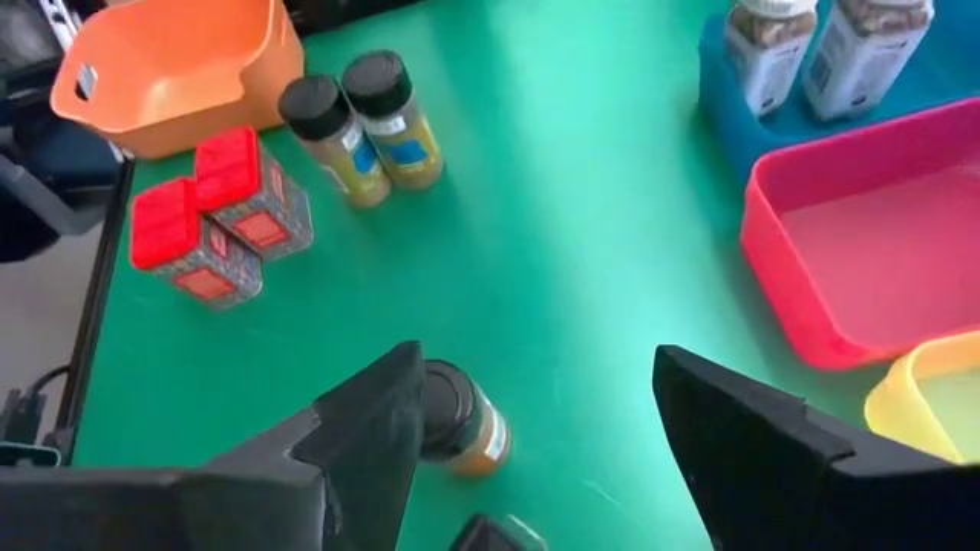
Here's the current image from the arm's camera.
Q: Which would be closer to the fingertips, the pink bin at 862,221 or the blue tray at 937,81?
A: The pink bin
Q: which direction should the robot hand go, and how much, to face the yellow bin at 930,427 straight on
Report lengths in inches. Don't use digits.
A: Seven inches to the right, then three inches down
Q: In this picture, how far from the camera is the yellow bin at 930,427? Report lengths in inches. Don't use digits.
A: Nine inches
